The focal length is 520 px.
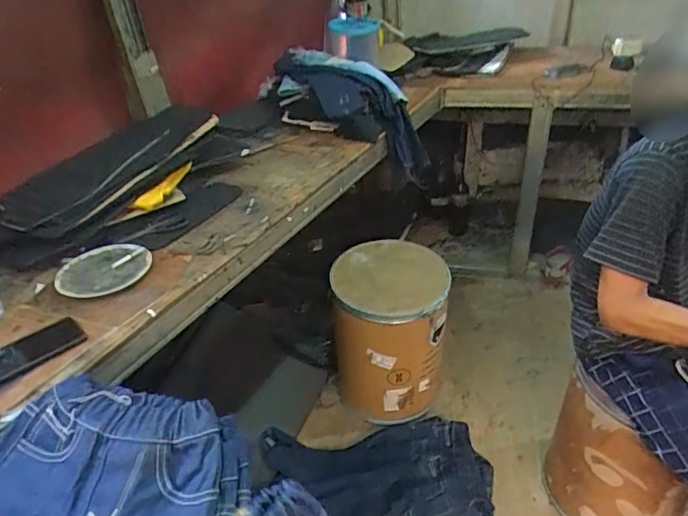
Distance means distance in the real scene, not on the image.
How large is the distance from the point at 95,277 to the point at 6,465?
1.387 feet

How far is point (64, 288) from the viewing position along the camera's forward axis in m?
0.937

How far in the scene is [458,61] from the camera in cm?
196.9

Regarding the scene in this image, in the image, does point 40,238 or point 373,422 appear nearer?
point 40,238

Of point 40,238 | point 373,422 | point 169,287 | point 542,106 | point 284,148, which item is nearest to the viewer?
point 169,287

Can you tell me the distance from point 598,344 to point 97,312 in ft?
3.404

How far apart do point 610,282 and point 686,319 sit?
134 millimetres

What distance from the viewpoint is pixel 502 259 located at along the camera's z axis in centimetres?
232.6

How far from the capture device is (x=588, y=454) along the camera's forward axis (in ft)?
4.116

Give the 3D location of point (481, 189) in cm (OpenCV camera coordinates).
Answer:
(70.8, -35.3, 265.8)

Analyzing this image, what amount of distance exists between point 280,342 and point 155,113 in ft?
2.742

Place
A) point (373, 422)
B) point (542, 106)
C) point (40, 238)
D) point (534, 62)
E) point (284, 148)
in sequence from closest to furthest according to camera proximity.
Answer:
point (40, 238), point (284, 148), point (373, 422), point (542, 106), point (534, 62)

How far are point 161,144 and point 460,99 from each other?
3.983 feet

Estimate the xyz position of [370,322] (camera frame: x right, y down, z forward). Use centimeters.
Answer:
(7.5, 18.2, 145.3)

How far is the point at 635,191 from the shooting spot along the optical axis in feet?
2.969

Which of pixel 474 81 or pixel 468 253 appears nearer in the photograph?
pixel 474 81

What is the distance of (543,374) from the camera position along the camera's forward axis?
1852mm

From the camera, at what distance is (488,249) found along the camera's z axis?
2371 mm

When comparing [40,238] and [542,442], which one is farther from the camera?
[542,442]

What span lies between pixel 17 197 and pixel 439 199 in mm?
1840

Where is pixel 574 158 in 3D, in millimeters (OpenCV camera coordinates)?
(1114, -479, 2502)

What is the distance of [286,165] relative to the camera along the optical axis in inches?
51.77

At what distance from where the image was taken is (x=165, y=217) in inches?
44.26
